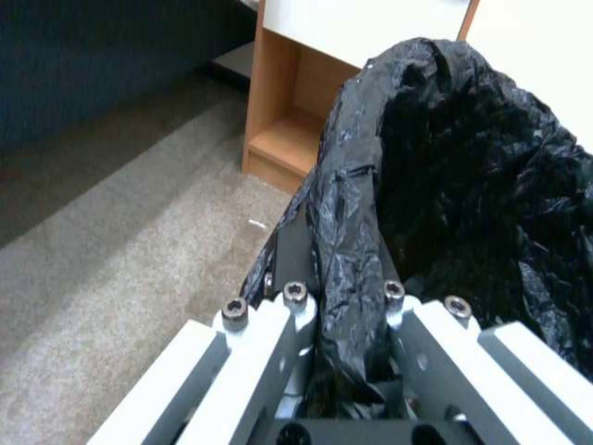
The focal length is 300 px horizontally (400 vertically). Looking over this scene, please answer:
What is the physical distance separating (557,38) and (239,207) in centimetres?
87.9

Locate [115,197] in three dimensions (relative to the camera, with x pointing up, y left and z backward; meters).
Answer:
(0.037, 0.382, -0.631)

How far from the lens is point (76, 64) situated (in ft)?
1.296

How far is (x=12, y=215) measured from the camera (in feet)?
1.785

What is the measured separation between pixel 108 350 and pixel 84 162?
0.402 metres

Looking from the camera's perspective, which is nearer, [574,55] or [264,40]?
[264,40]

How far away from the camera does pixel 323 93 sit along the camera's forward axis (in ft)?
3.102

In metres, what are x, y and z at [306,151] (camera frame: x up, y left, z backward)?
(0.138, -0.026, -0.795)

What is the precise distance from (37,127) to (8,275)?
0.740 feet

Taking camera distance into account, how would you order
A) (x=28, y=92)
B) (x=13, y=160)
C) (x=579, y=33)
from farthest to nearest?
(x=579, y=33), (x=13, y=160), (x=28, y=92)

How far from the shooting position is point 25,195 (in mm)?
579

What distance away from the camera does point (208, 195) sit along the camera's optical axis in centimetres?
70.0

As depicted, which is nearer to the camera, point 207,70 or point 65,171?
point 65,171

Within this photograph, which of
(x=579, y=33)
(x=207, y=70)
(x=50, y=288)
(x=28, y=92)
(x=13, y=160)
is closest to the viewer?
(x=28, y=92)

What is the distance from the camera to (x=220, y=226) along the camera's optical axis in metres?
0.646

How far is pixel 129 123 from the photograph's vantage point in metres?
0.818

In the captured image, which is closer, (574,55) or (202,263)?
(202,263)

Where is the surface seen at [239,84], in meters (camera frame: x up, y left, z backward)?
(0.378, 0.209, -1.118)

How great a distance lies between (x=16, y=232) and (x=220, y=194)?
1.215 ft

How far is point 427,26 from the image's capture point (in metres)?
0.530

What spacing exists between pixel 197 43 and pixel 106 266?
37.3cm

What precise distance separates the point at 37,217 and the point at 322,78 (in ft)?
2.456

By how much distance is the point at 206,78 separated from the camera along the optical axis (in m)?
1.122
